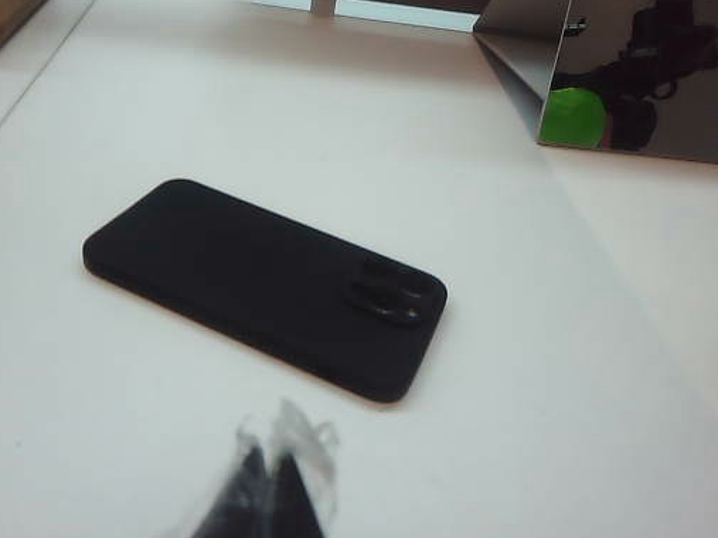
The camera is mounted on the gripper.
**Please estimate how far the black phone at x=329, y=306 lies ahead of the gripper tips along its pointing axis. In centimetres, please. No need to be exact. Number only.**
17

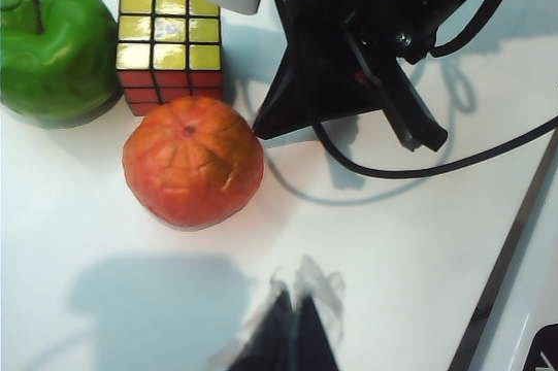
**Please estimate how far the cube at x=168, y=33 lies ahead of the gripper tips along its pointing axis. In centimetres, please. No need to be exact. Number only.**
20

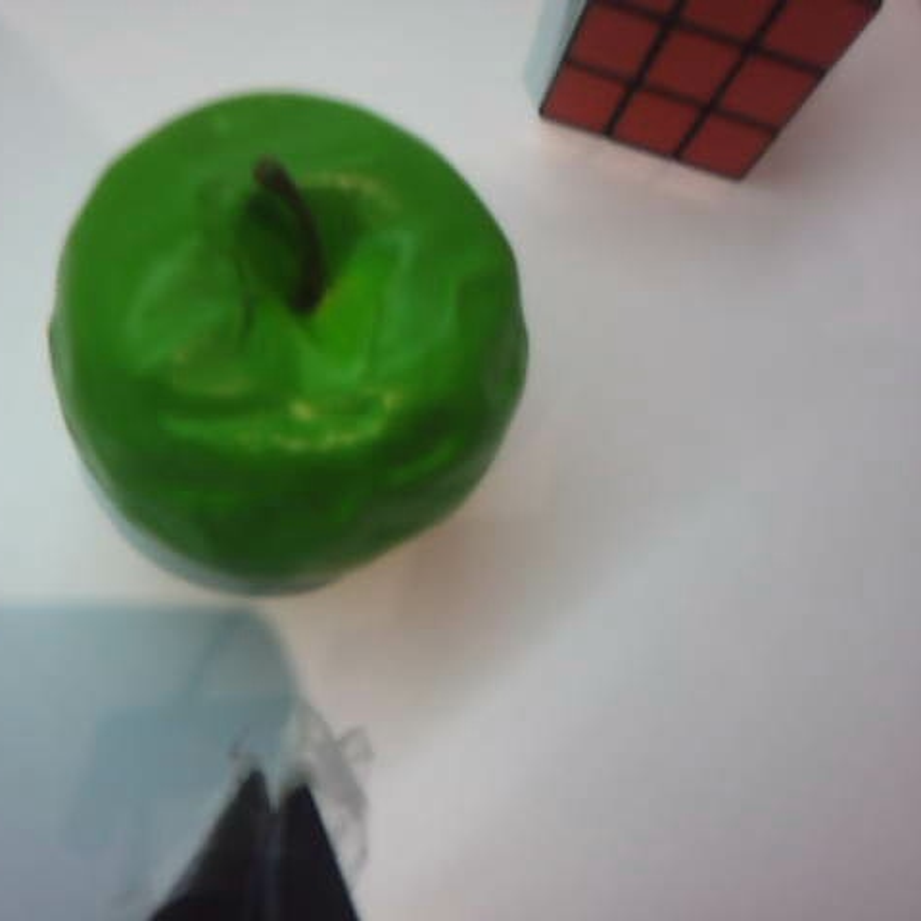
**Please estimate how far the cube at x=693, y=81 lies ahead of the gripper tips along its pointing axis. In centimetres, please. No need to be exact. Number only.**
16

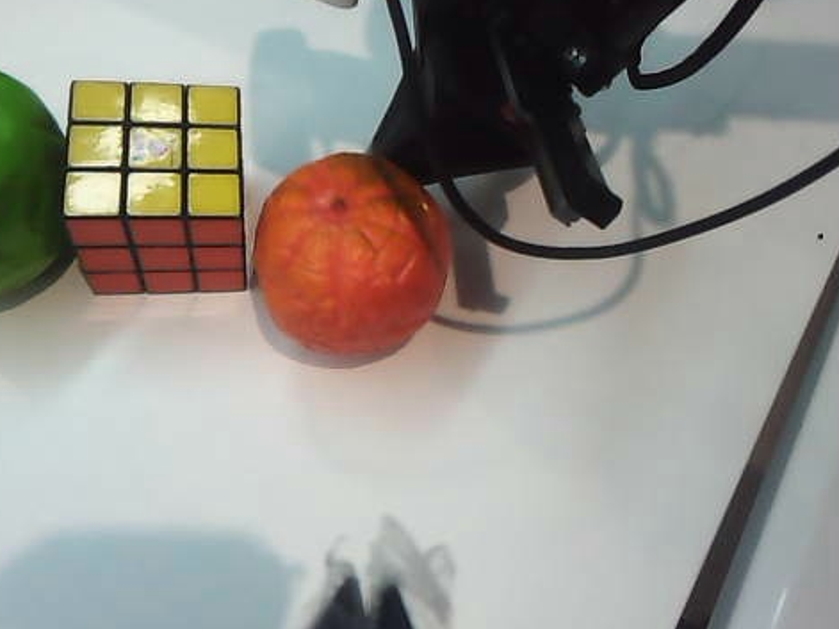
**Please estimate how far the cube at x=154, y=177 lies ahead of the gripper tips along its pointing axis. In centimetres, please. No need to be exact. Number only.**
19

